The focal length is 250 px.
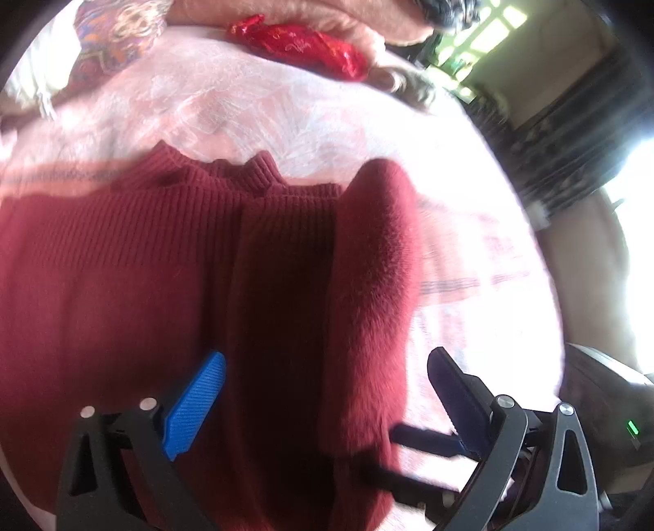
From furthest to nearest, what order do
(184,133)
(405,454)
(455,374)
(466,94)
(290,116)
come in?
(466,94), (290,116), (184,133), (405,454), (455,374)

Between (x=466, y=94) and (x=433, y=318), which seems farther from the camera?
(x=466, y=94)

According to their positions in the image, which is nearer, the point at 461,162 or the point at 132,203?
the point at 132,203

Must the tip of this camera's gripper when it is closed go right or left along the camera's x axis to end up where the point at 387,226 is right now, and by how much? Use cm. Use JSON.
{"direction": "right", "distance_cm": 3.1}

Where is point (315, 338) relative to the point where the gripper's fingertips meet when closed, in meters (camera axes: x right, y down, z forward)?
(-0.006, -0.001, 0.007)

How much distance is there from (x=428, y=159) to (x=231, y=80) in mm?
326

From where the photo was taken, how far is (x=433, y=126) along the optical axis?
0.416m

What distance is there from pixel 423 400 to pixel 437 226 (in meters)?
0.207

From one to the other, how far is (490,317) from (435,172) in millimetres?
229

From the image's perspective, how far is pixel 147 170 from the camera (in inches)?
6.27

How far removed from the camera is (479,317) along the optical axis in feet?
0.889

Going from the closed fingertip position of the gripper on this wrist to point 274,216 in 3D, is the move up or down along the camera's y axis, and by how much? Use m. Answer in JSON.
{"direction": "up", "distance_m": 0.074}

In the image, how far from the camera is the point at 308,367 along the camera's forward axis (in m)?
0.133

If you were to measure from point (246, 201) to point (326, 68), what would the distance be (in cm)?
35.5

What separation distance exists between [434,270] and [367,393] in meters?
0.194

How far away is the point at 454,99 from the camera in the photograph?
45.2 centimetres

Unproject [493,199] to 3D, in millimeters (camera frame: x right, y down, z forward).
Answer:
(343, -160, 414)

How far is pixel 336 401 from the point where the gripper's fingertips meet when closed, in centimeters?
3.4

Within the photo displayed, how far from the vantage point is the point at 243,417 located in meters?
0.122

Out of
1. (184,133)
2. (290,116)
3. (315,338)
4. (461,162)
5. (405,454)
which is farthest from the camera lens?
(461,162)

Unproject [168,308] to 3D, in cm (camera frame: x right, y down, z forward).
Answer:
(-9.7, 1.9, 13.2)

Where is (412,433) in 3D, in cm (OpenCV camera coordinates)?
(5.7, 10.3, 13.5)

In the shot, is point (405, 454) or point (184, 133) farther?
point (184, 133)

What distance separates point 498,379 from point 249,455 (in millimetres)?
310

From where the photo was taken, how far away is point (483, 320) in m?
0.274

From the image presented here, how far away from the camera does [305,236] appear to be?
0.502ft

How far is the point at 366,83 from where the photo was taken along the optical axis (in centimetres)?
38.5
